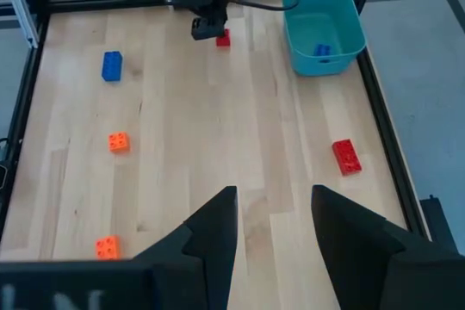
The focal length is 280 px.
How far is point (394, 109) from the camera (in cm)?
150.9
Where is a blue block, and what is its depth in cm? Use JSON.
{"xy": [113, 56], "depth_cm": 60.7}
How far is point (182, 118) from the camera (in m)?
0.575
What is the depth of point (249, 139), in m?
0.558
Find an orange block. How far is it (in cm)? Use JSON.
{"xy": [107, 244], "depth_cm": 46.3}
